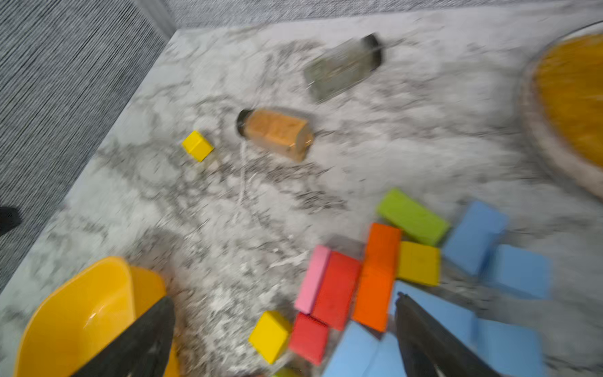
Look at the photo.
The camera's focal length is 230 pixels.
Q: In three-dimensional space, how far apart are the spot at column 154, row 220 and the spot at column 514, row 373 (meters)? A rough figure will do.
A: Straight line: 0.44 m.
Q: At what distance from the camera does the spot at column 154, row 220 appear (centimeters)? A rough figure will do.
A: The spot at column 154, row 220 sits about 35 cm away.
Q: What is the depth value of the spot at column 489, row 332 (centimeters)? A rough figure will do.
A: 19 cm, roughly.
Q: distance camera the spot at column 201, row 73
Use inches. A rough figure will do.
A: About 19 in from the camera.
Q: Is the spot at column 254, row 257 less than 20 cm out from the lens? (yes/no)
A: no
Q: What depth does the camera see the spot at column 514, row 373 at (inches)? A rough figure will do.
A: Depth: 7 in.
